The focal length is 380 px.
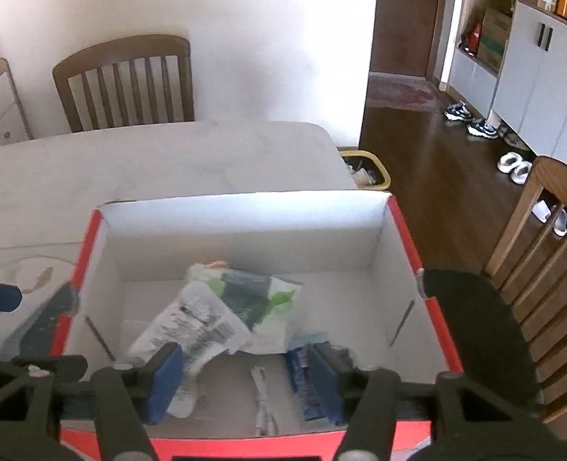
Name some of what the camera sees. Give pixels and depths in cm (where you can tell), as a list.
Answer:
- crumpled white printed packet (194, 322): 29.9 cm
- red-rimmed white cardboard box (405, 240): 31.9 cm
- green-and-white pouch (271, 296): 33.1 cm
- white cable (264, 404)

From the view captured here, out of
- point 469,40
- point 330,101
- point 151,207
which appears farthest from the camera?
point 469,40

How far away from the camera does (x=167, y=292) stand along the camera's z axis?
15.42 inches

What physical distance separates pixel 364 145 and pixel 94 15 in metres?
1.54

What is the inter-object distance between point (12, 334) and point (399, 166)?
1928 mm

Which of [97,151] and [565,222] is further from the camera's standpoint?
[565,222]

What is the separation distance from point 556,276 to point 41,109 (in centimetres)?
224.7

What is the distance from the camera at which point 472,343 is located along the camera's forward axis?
0.72 metres

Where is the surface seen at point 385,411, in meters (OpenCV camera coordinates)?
(0.022, 0.037, 0.071)

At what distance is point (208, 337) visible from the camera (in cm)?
29.4

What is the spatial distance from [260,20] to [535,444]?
1.30 m

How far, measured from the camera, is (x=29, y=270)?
16.00 inches

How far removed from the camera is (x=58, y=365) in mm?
164

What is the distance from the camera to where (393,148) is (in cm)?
209.9

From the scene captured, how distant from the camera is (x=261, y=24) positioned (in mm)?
1131

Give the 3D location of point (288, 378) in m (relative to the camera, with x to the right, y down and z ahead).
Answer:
(0.006, 0.133, 0.327)

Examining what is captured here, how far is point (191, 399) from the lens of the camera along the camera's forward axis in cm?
27.1

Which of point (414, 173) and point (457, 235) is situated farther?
point (414, 173)
